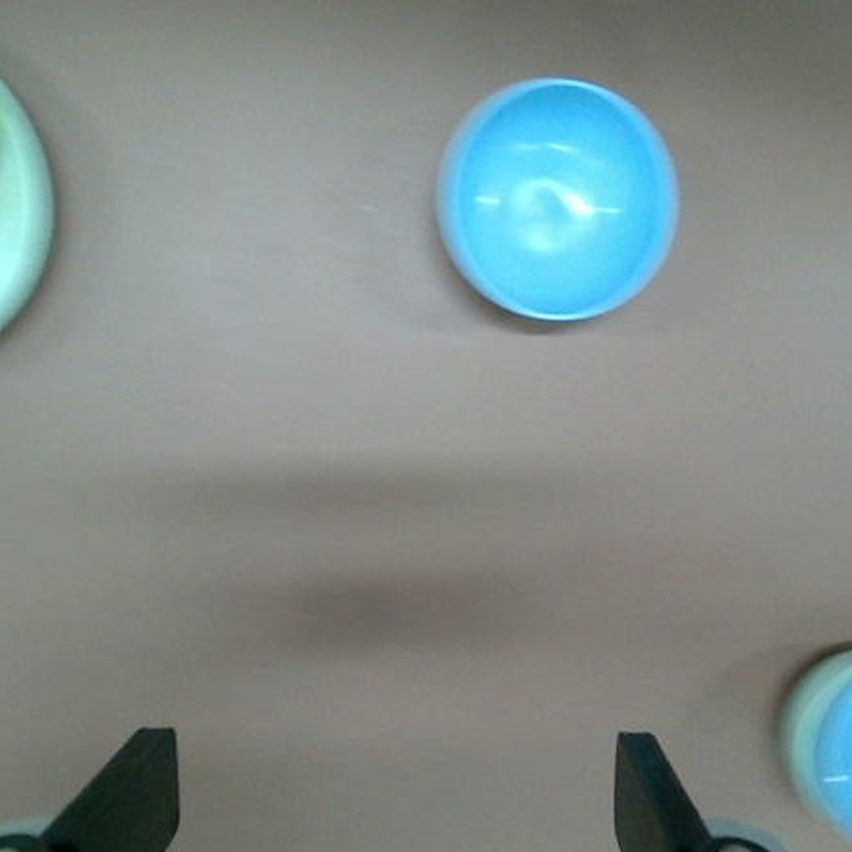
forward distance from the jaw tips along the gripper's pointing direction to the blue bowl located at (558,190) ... 32.9 cm
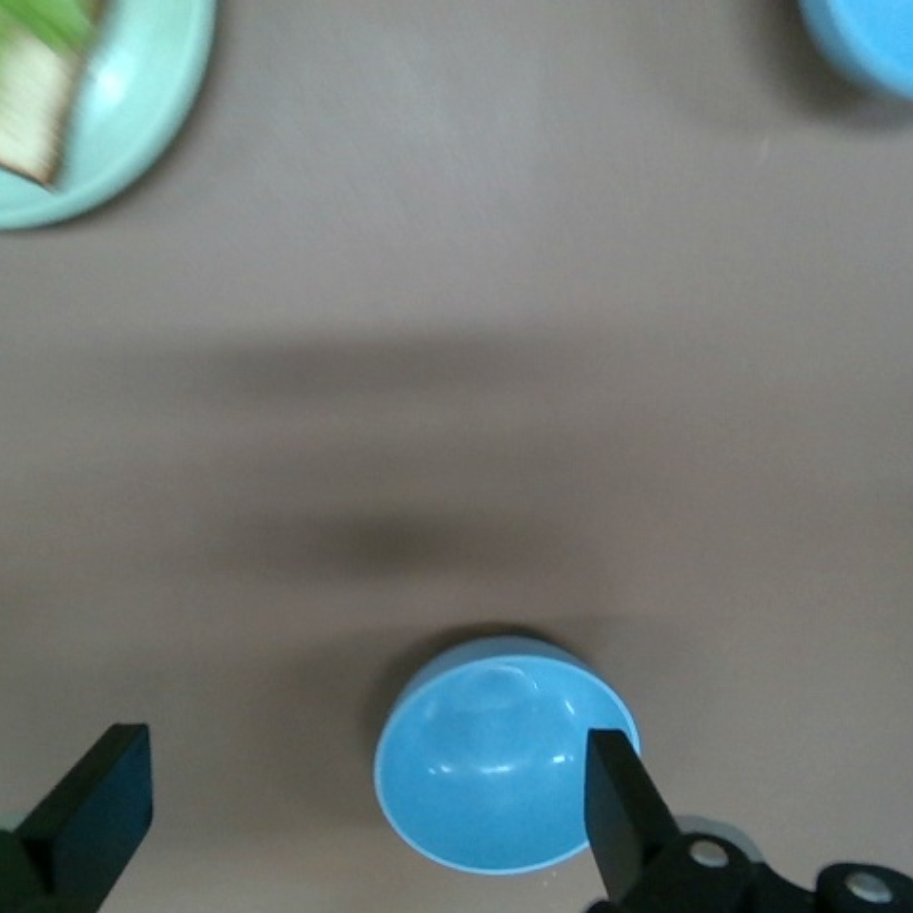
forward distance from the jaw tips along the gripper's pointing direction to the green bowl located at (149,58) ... 16.3 cm
